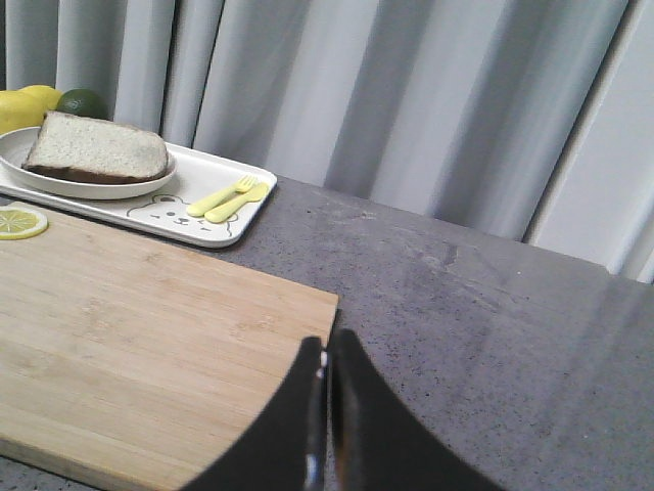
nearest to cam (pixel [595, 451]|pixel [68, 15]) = pixel [595, 451]
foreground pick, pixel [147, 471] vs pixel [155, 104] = pixel [147, 471]
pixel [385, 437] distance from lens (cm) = 7.2
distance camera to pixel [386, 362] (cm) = 42.3
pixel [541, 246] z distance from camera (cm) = 77.3
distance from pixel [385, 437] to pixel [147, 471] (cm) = 23.9
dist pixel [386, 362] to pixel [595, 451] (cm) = 16.9
